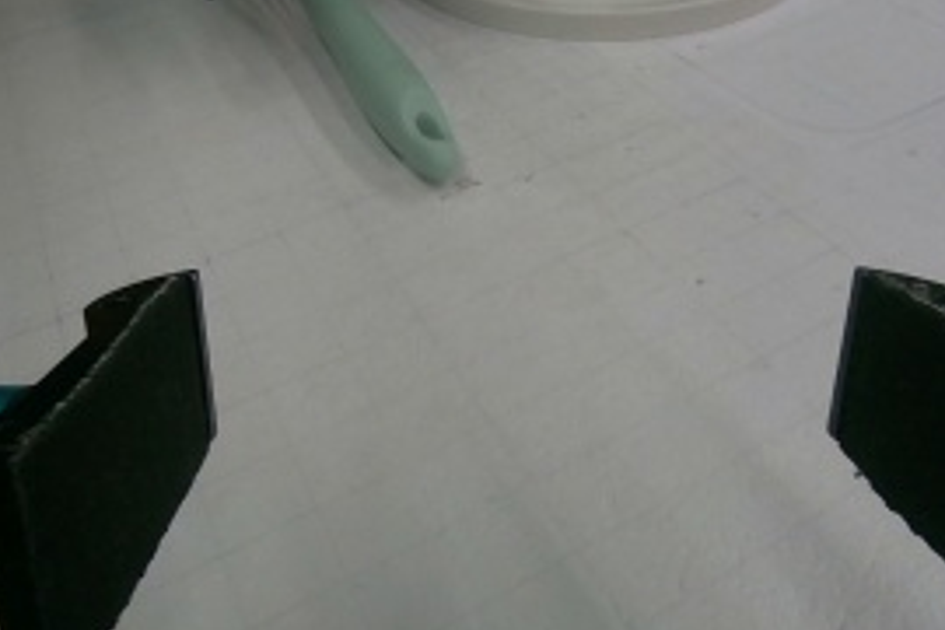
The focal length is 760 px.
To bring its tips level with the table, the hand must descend 79 millimetres.
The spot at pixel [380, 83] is 20 millimetres above the table.
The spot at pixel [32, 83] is 0 millimetres above the table.
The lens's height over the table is 165 millimetres.
